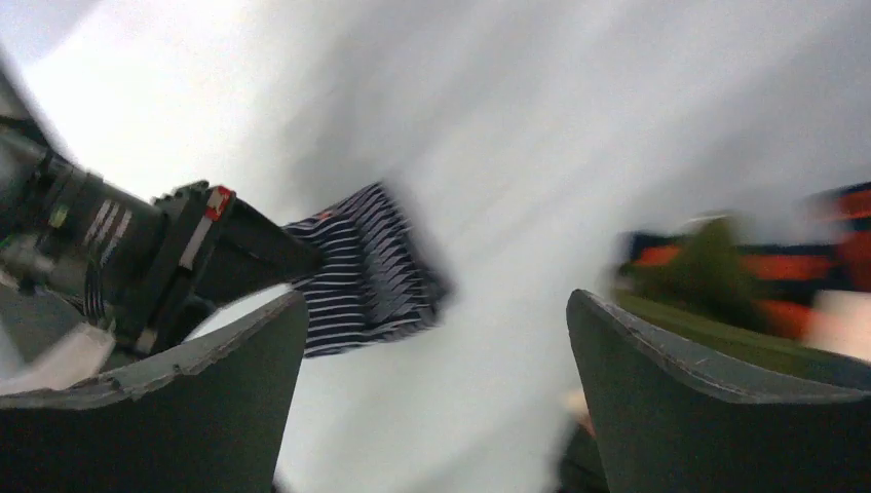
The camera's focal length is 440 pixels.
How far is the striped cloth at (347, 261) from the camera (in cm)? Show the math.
Real span: about 10.8 cm
Edge pixels: (324, 212), (386, 341)
Span in the image = sqrt((386 - 324)^2 + (341 - 212)^2) = 143 px
Depth = focal length * real span / span in the image = 440 * 10.8 / 143 = 33.2 cm
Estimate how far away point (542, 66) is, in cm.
31.4
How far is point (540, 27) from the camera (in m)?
0.315
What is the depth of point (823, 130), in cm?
27.7
